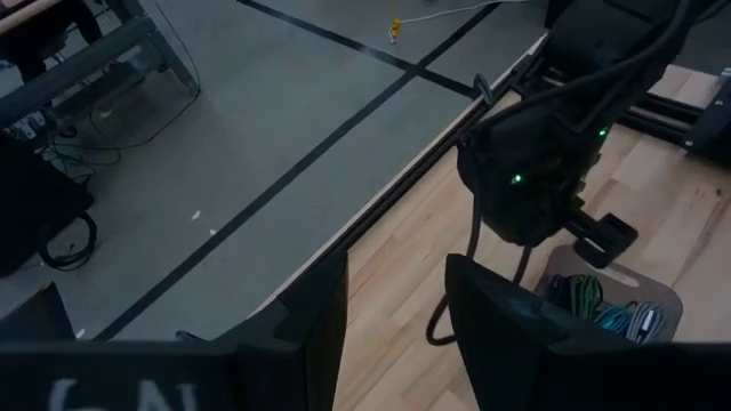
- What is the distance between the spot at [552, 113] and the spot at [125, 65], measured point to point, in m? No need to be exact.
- about 2.87 m
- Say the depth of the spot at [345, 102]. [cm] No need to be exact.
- about 215 cm
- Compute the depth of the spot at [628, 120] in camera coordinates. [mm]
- about 634 mm
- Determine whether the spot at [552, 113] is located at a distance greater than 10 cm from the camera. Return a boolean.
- true
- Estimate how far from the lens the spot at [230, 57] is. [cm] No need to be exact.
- about 271 cm
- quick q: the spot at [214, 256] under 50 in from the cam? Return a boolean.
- false
